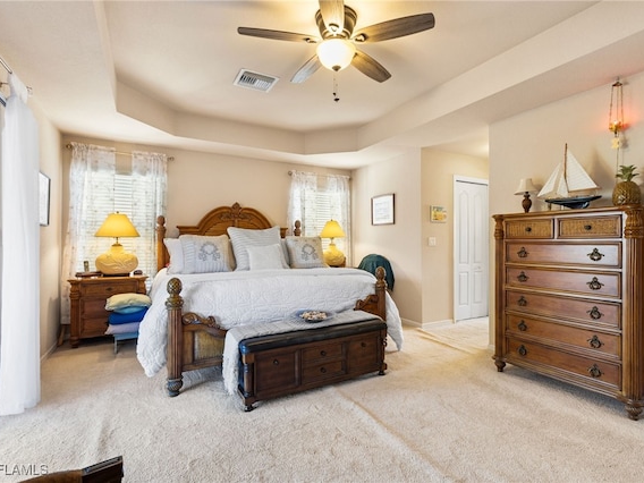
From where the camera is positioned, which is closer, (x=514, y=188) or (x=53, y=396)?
(x=53, y=396)

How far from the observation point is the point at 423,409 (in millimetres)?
2413

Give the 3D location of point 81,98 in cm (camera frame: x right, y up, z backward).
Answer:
(-213, 127, -316)

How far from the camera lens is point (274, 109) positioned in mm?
4171

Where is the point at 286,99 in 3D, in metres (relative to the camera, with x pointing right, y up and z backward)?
(-0.39, 1.57, -3.87)

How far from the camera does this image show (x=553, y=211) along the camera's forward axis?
2680 mm

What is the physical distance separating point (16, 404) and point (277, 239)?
9.30 ft

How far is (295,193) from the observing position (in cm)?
554

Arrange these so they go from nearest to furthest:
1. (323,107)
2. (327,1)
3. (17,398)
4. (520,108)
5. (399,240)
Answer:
(327,1), (17,398), (520,108), (323,107), (399,240)

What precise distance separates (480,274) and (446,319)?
0.95 meters

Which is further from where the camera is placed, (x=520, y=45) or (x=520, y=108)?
(x=520, y=108)

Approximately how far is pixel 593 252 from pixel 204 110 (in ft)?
13.6

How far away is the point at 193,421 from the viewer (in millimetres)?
2318

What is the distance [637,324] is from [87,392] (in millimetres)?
3957

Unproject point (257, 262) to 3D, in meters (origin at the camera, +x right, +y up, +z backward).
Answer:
(-0.73, -0.24, -4.04)

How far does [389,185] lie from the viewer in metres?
5.30

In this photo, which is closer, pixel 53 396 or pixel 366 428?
pixel 366 428

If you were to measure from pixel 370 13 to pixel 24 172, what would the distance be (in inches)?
99.8

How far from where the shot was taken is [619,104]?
268 centimetres

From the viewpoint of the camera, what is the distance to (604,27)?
7.32 ft

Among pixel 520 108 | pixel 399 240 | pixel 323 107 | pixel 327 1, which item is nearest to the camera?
pixel 327 1

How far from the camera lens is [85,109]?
11.2 ft

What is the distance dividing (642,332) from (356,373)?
2.01 metres
